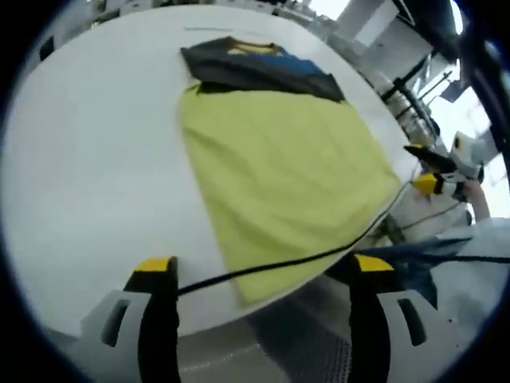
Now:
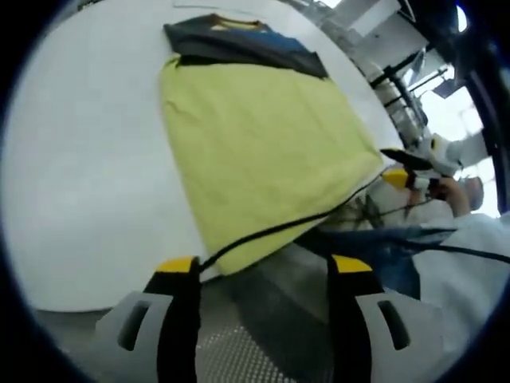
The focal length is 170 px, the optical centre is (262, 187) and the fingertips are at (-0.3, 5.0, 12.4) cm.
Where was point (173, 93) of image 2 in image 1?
[194, 121]
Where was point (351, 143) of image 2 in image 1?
[371, 167]
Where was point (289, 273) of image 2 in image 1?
[317, 307]
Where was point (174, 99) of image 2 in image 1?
[196, 127]
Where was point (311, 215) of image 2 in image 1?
[336, 246]
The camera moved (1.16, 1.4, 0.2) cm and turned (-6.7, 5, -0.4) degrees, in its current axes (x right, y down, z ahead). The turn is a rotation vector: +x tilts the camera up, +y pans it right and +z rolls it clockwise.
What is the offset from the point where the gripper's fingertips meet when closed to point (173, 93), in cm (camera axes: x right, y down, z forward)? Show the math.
Match in image 1: (194, 121)
Lens distortion: too large to triangulate
Depth ≈ 14.4 cm
Right of the camera ≈ -9.6 cm
Down from the camera ≈ -10.0 cm
From the fingertips = (right, down, depth) − fingertips = (-9.6, -10.0, 14.4) − (-0.3, 5.0, 12.4) = (-9.3, -15.0, 2.0) cm
Between the fingers? no
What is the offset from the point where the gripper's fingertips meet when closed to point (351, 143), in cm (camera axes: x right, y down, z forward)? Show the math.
Match in image 1: (371, 167)
Lens distortion: too large to triangulate
Depth ≈ 26.7 cm
Right of the camera ≈ 16.1 cm
Down from the camera ≈ -7.9 cm
From the fingertips = (right, down, depth) − fingertips = (16.1, -7.9, 26.7) − (-0.3, 5.0, 12.4) = (16.4, -12.9, 14.3) cm
Between the fingers? no
